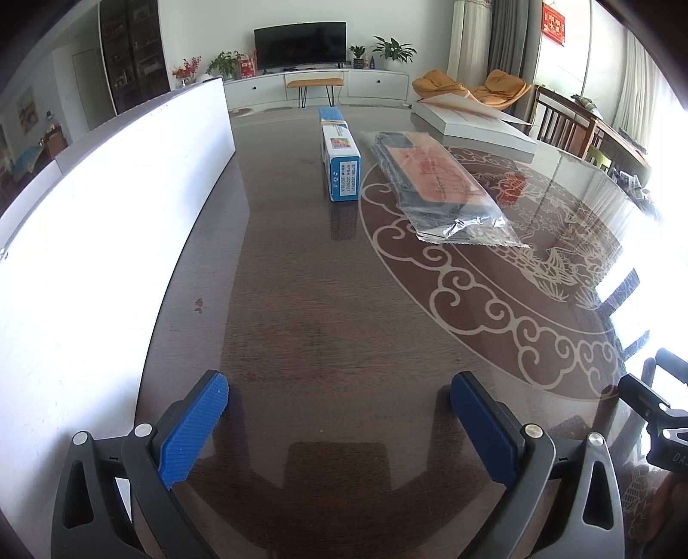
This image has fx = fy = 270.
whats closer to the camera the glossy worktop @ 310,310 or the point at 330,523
The point at 330,523.

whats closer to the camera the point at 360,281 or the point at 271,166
The point at 360,281.

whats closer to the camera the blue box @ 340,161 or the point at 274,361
The point at 274,361.

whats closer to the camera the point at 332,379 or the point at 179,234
The point at 332,379.

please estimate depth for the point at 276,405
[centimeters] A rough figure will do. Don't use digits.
Eleven centimetres.

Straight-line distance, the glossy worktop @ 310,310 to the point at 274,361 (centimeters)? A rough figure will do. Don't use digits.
Three centimetres.

